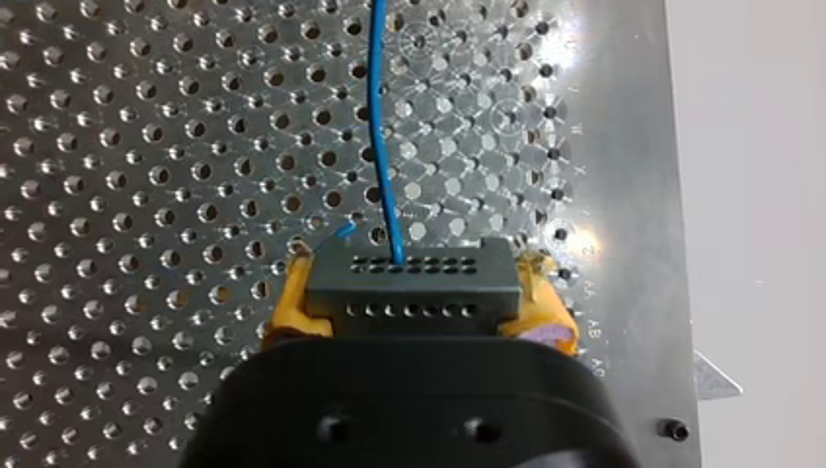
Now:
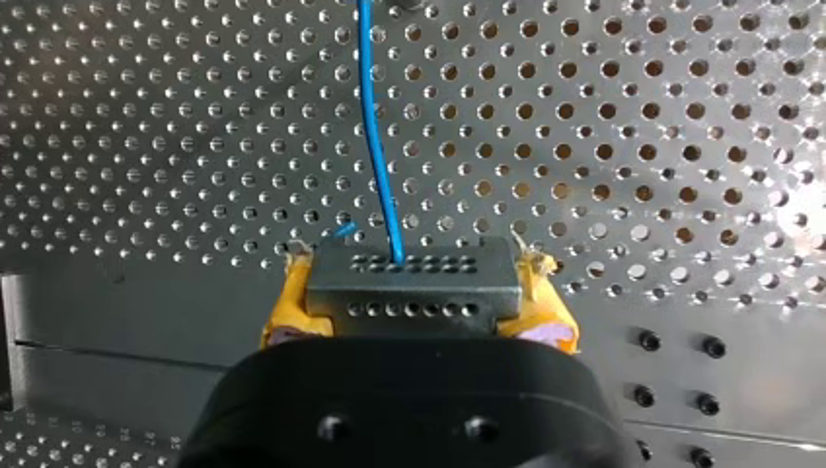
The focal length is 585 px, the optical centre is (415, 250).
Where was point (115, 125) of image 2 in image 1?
out of view
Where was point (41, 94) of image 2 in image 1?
out of view
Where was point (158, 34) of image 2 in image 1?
out of view
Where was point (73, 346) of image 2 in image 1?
out of view
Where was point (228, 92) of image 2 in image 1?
out of view
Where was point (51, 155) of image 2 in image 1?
out of view
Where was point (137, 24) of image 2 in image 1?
out of view
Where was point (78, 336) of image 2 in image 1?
out of view
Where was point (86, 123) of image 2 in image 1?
out of view
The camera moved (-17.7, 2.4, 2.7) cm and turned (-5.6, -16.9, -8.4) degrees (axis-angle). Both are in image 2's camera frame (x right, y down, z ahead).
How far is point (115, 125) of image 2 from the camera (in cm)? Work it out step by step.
Same point in image 1: out of view, so can't triangulate
Estimated depth ≈ 37.3 cm
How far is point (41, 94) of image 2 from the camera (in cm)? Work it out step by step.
Same point in image 1: out of view, so can't triangulate
Estimated depth ≈ 38.2 cm
